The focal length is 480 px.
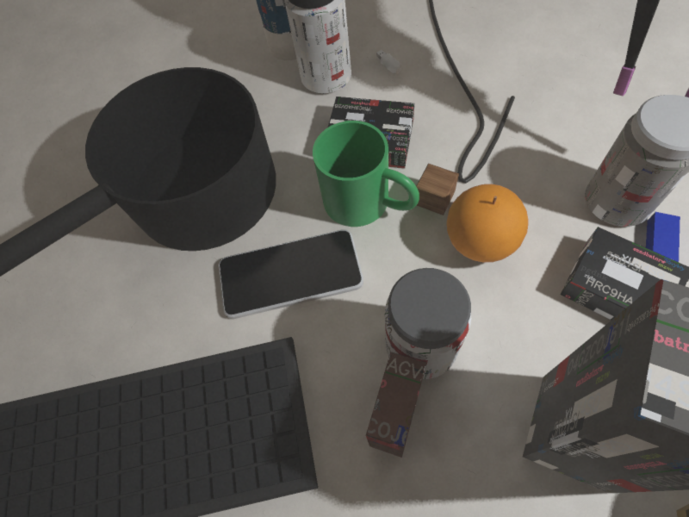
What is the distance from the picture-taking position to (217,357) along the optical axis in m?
0.445

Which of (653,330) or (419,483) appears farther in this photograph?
(419,483)

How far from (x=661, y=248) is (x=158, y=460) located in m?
0.490

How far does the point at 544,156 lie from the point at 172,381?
1.465 feet

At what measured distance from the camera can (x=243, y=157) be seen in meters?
0.445

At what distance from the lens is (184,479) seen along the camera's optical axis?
397 millimetres

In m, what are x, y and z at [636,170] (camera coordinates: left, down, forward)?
(-0.249, -0.076, 0.414)

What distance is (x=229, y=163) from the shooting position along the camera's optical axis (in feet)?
1.836

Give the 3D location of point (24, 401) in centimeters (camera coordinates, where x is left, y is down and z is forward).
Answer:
(29.2, 13.1, 44.2)

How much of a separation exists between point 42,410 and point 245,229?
0.817 feet

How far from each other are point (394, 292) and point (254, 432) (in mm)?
173

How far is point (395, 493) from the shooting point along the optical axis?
1.296 ft

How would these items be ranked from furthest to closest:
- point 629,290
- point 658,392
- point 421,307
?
point 629,290
point 421,307
point 658,392

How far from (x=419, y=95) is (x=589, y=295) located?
1.005ft

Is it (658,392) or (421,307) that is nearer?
(658,392)

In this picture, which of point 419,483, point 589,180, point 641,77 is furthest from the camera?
point 641,77

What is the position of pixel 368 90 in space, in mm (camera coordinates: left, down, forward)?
(-29, -207, 598)

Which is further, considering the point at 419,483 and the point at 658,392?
the point at 419,483

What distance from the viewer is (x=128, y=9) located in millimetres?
711

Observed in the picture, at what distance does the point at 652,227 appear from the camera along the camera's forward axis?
0.469 meters

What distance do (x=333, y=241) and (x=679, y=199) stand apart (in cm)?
35.6

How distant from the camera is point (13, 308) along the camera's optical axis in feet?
1.648

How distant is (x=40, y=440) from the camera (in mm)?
422
